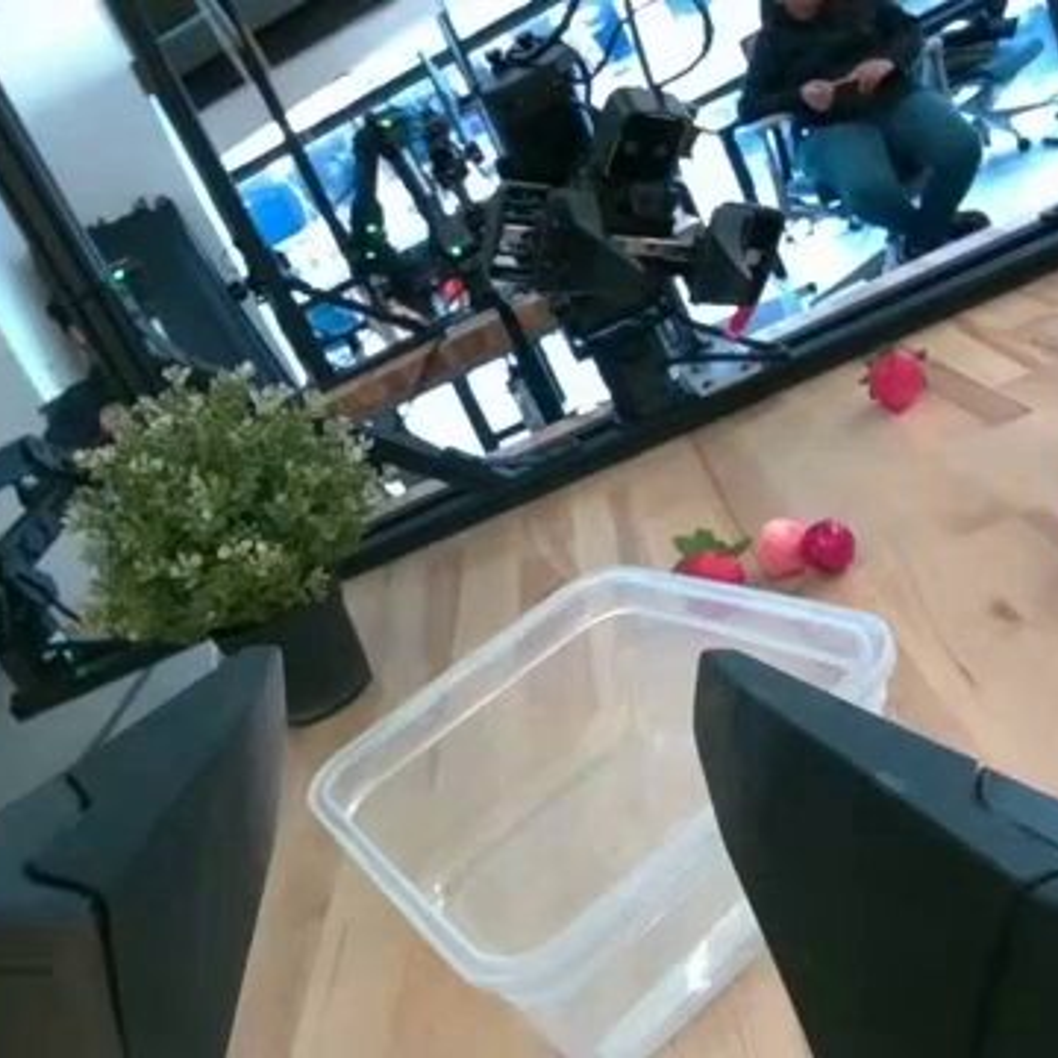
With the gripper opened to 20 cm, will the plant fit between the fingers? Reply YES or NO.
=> YES
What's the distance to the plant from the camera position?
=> The plant sits about 50.4 cm away.
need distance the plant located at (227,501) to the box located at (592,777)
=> roughly 23.2 cm
